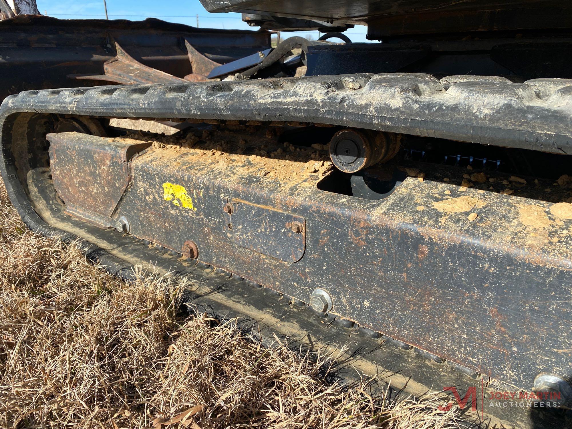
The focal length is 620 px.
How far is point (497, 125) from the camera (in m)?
1.133
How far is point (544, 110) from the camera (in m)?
1.096
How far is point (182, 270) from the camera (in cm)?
200.2
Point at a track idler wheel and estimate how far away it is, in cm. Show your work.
Pixel: (362, 148)
Endpoints: (329, 153), (399, 143)
Apparent span = sqrt((399 - 329)^2 + (153 - 143)^2) = 71 px
Real span: about 17.0 cm
Depth = focal length * real span / apparent span = 620 * 17.0 / 71 = 148.5 cm
